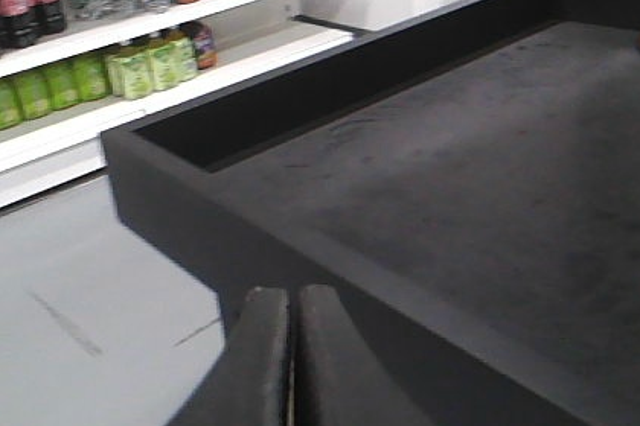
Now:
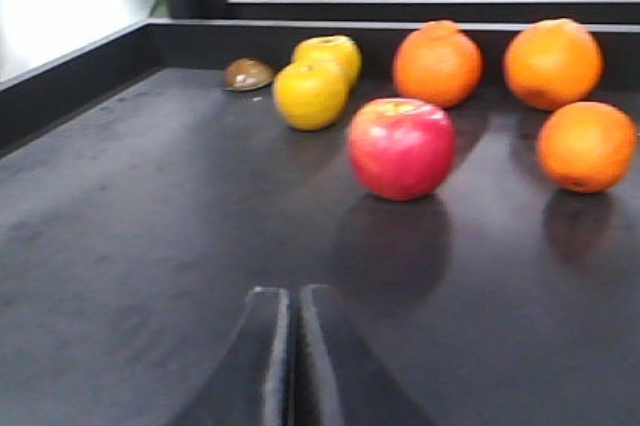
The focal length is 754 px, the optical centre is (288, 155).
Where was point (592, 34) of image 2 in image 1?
out of view
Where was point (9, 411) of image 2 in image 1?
[473, 324]
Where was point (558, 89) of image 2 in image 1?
out of view
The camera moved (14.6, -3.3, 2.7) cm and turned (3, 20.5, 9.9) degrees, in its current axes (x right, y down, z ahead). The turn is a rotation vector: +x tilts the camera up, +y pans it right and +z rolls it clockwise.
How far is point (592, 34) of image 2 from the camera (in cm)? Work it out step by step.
In image 1: out of view, so can't triangulate
Depth by eye ~ 83.8 cm
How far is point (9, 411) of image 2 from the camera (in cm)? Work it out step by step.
In image 1: (473, 324)
Lens distortion: small
Without the rotation = (473, 324) rotated by (-3, -20.5, -9.9) degrees = (230, 350)
Parallax in x = 230 - 9 = 221 px
Pixels from centre = 230 - 288 = -58 px
Depth = (focal length * move right - pixels from centre * move ahead) / parallax = (754 * 14.6 - (-58) * 2.7) / 221 = (11008.4 - (-156.6)) / 221 = 11165 / 221 = 50.5 cm
